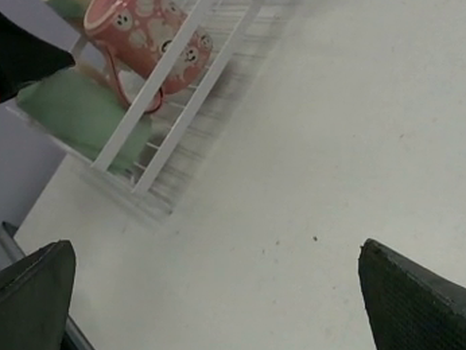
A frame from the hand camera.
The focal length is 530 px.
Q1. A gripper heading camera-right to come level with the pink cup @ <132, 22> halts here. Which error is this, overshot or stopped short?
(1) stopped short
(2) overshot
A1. (2)

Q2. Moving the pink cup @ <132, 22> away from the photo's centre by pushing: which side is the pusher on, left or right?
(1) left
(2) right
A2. (2)

